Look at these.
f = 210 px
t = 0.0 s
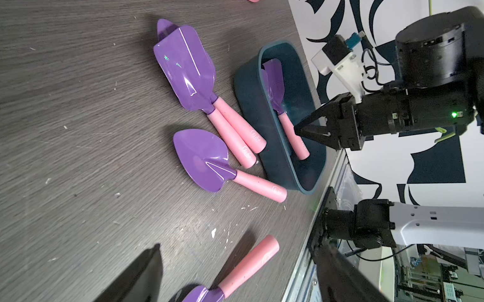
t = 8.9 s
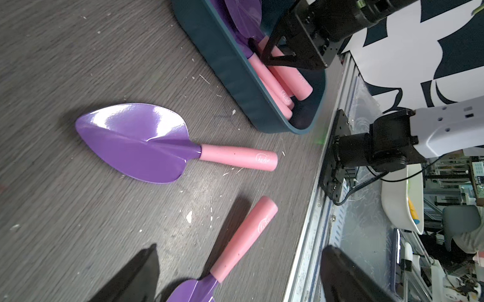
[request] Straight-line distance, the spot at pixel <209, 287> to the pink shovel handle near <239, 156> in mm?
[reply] 132 mm
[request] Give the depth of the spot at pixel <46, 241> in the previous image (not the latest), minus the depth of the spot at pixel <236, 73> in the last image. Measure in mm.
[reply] -82 mm
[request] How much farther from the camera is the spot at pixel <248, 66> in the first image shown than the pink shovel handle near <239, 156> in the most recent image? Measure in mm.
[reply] 83 mm
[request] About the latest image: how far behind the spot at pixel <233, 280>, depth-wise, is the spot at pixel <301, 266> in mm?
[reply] 91 mm
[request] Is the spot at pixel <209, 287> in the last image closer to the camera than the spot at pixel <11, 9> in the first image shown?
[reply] no
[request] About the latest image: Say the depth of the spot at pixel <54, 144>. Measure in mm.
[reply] 159 mm
